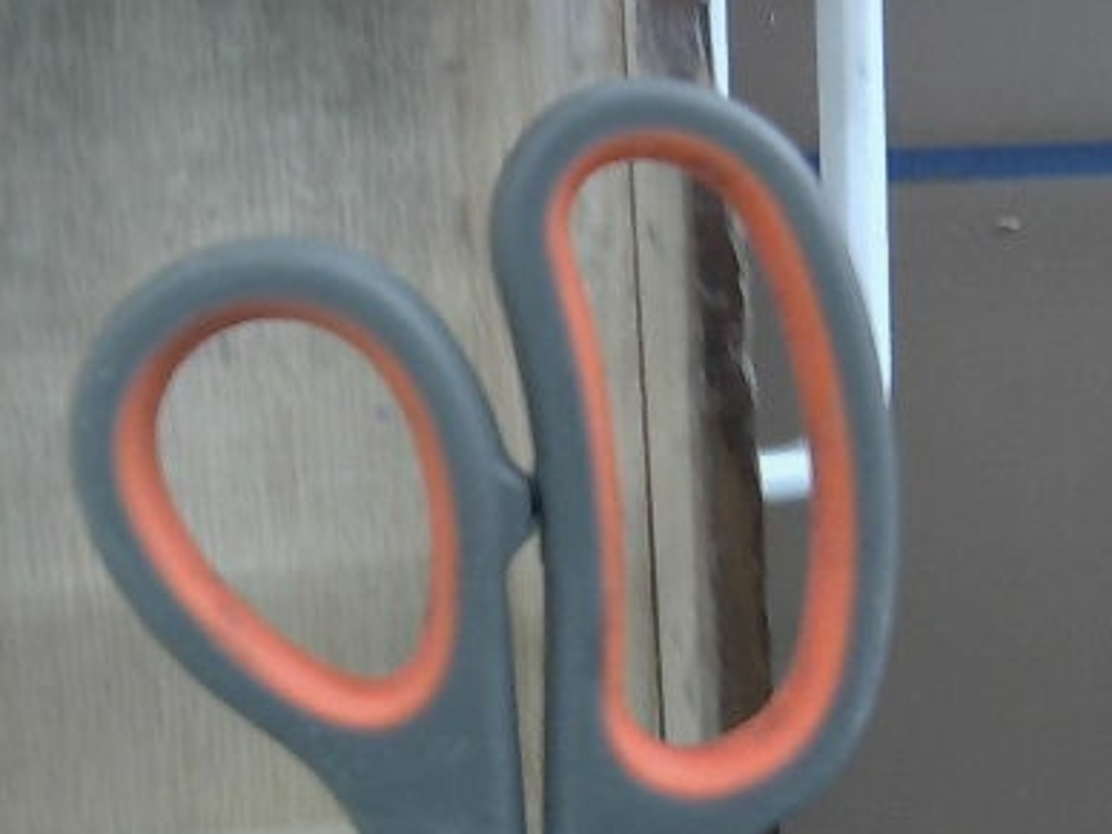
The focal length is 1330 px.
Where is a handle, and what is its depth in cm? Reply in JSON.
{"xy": [649, 821], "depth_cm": 14.4}
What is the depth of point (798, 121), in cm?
38.4
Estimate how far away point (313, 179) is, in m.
0.261
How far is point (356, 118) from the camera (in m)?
0.260
